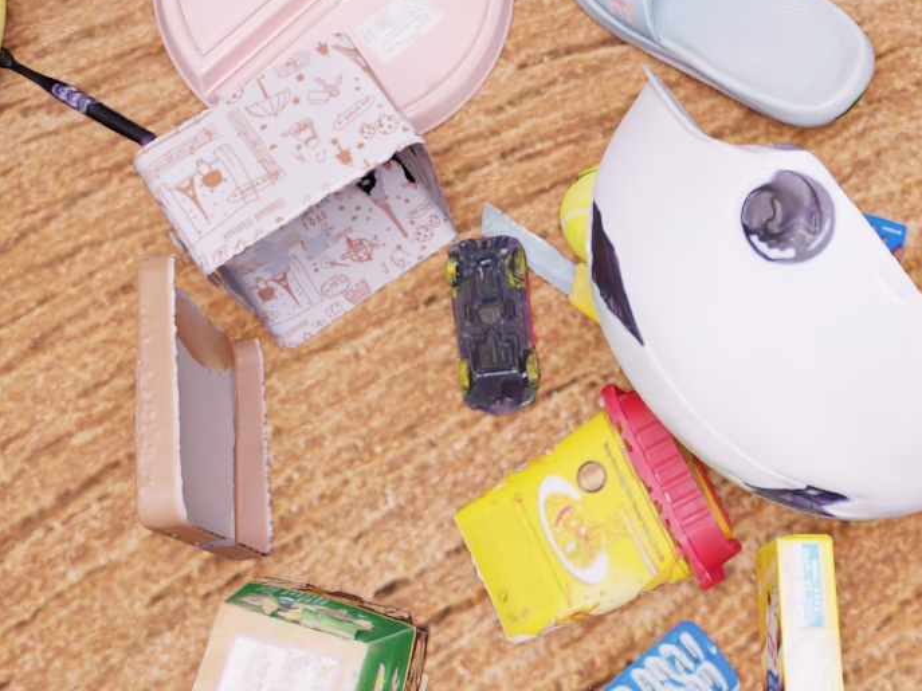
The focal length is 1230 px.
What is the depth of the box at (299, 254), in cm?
66.4
